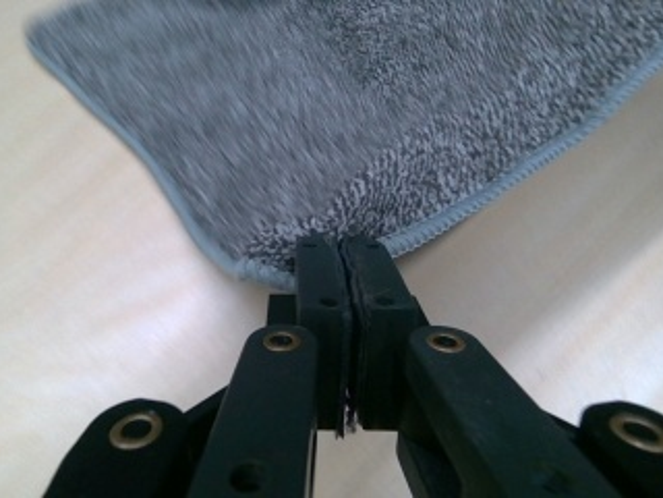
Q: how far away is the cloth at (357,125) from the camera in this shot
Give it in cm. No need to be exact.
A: 19 cm
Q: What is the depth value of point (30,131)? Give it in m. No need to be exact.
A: 0.21 m
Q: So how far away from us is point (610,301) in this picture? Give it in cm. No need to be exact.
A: 16 cm
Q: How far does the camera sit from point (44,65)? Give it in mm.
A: 234 mm
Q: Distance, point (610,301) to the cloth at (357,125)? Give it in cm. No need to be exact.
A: 12 cm
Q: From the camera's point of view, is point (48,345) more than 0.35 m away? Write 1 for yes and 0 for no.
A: 0
